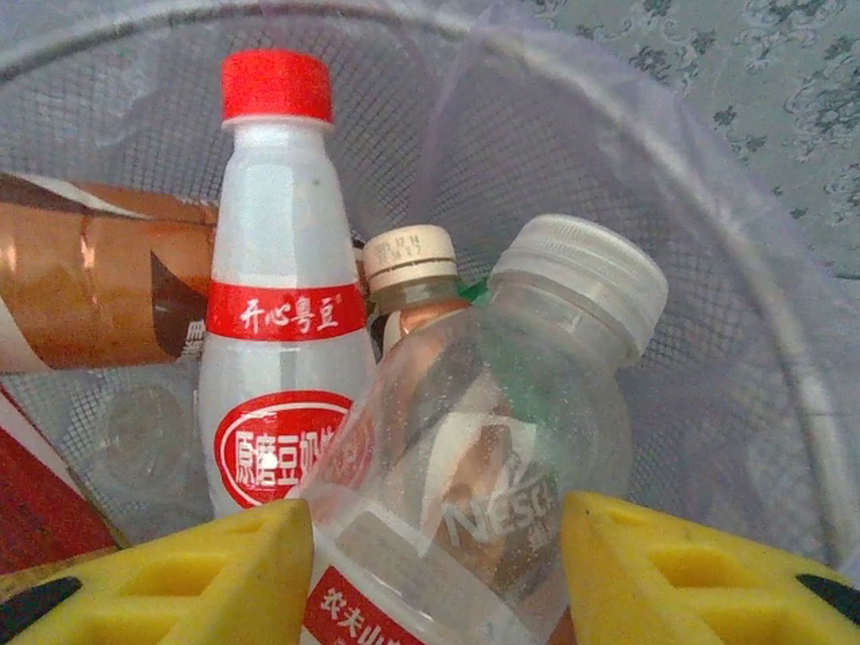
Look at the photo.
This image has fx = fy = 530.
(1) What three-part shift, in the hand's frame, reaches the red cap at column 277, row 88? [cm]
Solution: Left: 4.0 cm, then up: 6.9 cm, then forward: 7.8 cm.
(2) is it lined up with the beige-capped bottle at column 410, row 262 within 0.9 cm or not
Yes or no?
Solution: No.
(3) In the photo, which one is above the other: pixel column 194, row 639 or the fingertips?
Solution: The fingertips.
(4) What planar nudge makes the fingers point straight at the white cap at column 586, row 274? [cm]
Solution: Right: 3.8 cm, then up: 2.7 cm.
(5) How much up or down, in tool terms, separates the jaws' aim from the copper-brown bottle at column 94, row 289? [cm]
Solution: Up: 2.1 cm.
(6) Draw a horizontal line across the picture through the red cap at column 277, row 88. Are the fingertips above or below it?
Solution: Below.
